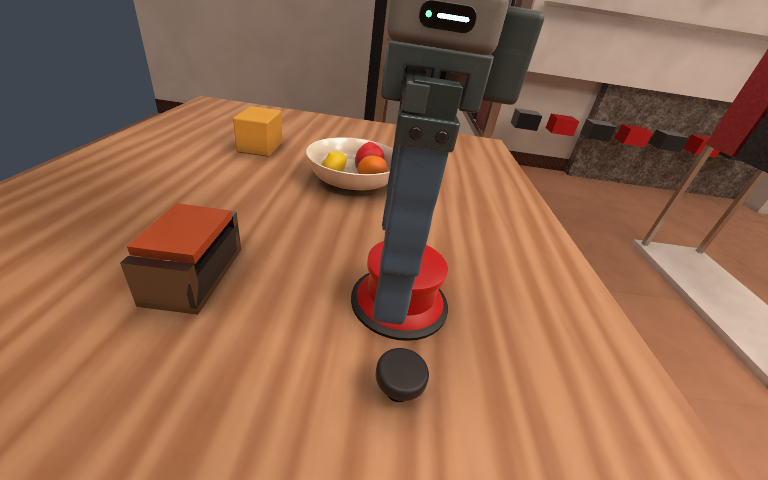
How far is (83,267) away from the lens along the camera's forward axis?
377 mm

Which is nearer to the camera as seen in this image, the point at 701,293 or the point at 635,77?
the point at 701,293

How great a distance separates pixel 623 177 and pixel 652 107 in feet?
2.029

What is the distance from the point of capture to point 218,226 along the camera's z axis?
36.4 centimetres

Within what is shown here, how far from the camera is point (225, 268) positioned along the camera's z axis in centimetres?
39.6

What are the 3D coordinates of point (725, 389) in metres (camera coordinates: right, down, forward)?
(1.367, 0.599, 1.402)

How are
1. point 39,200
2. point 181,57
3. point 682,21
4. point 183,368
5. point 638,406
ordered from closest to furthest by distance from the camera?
point 183,368
point 638,406
point 39,200
point 682,21
point 181,57

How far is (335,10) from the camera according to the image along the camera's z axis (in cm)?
269.6

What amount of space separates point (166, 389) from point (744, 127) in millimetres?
2406

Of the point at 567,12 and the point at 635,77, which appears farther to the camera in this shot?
the point at 635,77

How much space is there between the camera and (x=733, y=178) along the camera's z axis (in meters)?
3.173

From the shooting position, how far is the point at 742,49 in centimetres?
255.2

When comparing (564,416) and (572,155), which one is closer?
(564,416)

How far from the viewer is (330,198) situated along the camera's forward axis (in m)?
0.576

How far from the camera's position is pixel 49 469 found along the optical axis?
0.745ft

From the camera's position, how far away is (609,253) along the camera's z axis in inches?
85.22

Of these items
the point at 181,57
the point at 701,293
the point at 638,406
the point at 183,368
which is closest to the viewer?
the point at 183,368

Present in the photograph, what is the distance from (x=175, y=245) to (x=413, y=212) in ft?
0.911

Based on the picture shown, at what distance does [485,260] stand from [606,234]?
232.4cm

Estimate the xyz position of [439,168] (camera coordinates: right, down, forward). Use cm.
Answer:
(2.1, -2.7, 13.3)

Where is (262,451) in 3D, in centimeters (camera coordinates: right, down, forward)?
(-8.7, 15.2, 25.2)

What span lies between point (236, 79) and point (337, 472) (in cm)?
339.8

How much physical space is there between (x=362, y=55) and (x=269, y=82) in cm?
83.7
